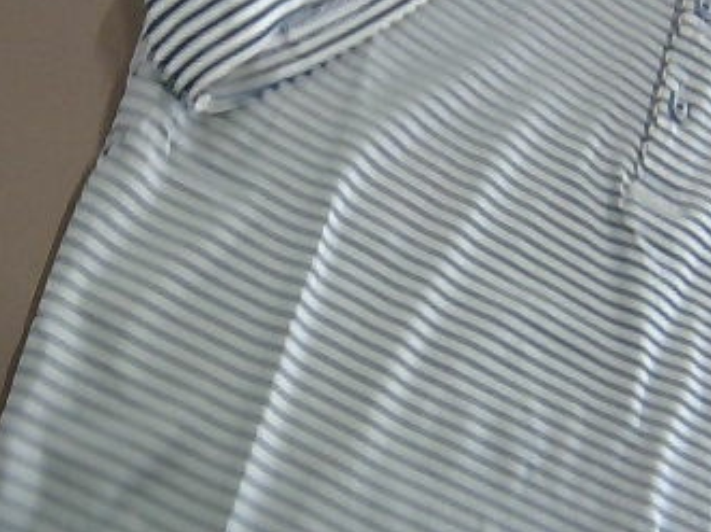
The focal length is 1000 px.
The range from the camera to point (313, 365) is 359 mm.
Looking through the camera, point (479, 354) is about 387 mm away.
The Euclidean distance from point (518, 309) to point (272, 313) measures 101 mm.
distance from point (651, 205) to point (182, 257) is roughly 199 mm
Point (518, 309) sits 397 mm from the camera.
Along the camera's viewing axis, point (272, 313) is 356 mm out.
Along the camera's viewing axis, point (651, 205) is 425 mm out.
